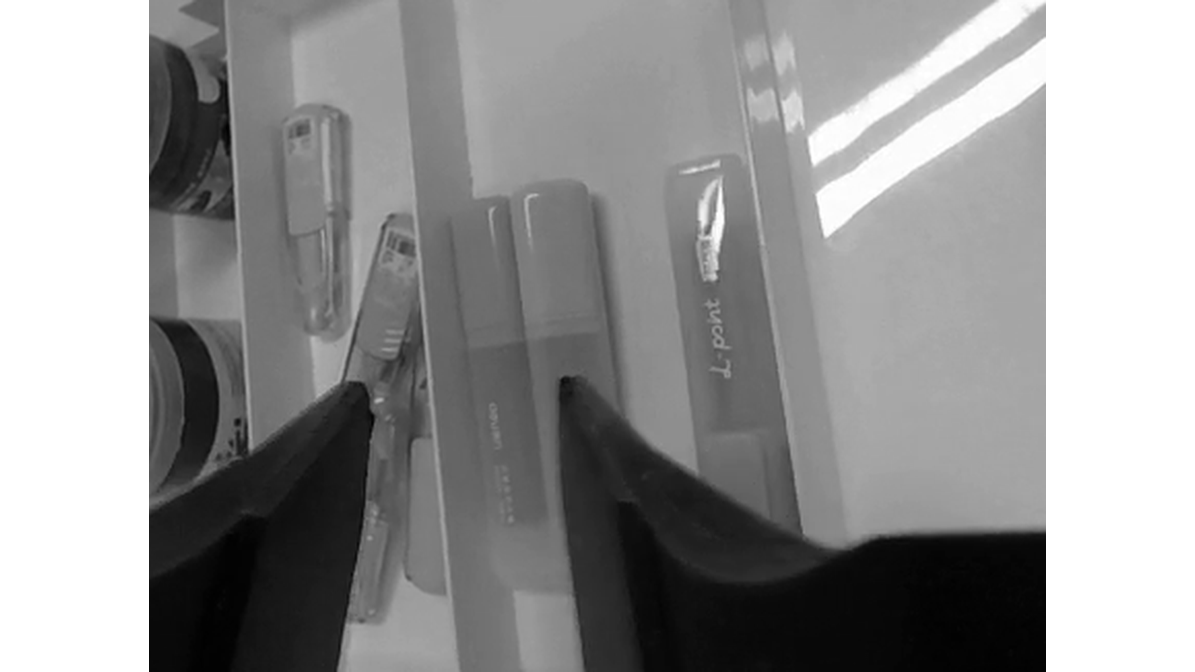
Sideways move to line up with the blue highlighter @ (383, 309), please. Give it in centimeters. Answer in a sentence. The TCP must translate sideways to align with the blue highlighter @ (383, 309), by 3.1 centimeters to the left.
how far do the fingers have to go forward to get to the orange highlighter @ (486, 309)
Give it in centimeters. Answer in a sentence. The approach-axis offset between the TCP and the orange highlighter @ (486, 309) is 7.3 centimeters.
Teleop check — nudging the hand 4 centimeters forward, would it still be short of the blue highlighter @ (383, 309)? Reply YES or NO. YES
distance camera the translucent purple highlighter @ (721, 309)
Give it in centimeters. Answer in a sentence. The estimated depth of the translucent purple highlighter @ (721, 309) from the camera is 21.6 centimeters.
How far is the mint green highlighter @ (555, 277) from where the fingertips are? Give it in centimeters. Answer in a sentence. The mint green highlighter @ (555, 277) sits 9.3 centimeters from the gripper's fingertips.
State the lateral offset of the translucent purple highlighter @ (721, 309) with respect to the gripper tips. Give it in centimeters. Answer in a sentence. The left-right offset of the translucent purple highlighter @ (721, 309) with respect to the end effector is 6.6 centimeters to the right.
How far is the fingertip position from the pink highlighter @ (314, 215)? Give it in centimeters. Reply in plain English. Straight-line range from the fingertips to the pink highlighter @ (314, 215): 16.7 centimeters.
